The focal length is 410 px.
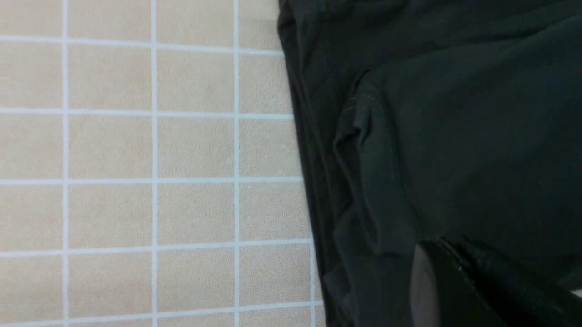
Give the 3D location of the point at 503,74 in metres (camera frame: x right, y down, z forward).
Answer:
(0.127, -0.057, 0.249)

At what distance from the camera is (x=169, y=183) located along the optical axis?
248 millimetres

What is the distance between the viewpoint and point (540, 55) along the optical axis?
0.832 ft

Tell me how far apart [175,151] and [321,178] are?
0.09 m

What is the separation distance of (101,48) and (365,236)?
0.19 metres

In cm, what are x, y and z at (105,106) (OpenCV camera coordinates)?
(-10.9, -3.6, 24.0)

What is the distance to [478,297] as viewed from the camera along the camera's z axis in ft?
0.28

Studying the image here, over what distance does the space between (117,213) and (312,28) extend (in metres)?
0.16

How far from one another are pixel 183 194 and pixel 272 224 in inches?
2.28

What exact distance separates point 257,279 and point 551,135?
200mm

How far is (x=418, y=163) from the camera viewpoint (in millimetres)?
238

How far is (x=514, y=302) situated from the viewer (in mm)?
86

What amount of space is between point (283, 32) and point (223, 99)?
0.06 meters

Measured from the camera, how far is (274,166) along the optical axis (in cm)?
26.0

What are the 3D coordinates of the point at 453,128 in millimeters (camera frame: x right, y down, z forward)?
(95, -24, 243)

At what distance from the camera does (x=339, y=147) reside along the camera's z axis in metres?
0.25

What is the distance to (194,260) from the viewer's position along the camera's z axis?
250mm

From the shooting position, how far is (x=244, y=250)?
25.6 centimetres
